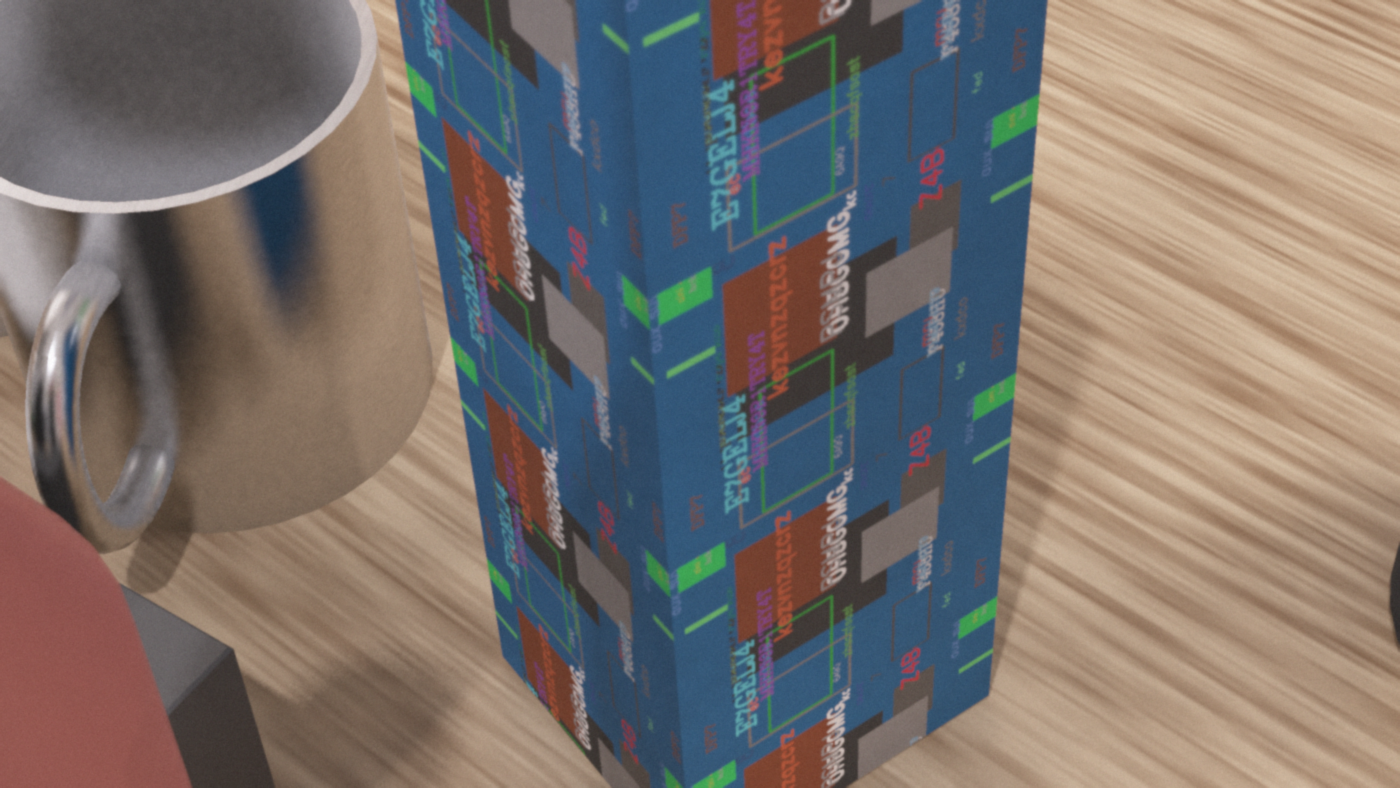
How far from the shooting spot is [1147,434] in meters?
0.53

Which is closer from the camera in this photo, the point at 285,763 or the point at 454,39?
the point at 454,39

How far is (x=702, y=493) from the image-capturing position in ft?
1.23

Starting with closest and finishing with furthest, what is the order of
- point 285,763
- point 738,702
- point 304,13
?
point 738,702 < point 285,763 < point 304,13

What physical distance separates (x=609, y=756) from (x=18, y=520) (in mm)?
221

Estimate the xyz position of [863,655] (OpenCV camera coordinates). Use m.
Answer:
(0.030, 0.048, 0.438)

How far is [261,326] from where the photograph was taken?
0.48 m

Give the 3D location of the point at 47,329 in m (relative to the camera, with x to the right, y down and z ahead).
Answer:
(-0.122, -0.012, 0.446)

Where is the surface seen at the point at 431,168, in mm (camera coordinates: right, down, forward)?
(-44, -37, 389)

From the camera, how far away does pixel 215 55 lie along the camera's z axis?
53.1 cm

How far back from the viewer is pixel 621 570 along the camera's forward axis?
40.2 centimetres

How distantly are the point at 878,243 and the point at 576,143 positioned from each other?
55mm

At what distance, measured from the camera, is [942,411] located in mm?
404

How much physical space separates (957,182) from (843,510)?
6.6 centimetres

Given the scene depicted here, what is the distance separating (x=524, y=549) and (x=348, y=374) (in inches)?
3.11

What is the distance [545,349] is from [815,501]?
0.171 feet

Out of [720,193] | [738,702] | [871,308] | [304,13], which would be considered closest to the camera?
[720,193]

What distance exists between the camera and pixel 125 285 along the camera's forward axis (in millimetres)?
463

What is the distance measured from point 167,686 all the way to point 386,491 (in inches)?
4.29

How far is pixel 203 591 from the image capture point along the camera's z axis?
50.6cm

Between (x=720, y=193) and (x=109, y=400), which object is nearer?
(x=720, y=193)

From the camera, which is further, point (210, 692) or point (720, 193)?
point (210, 692)

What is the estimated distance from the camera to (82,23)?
0.51 metres
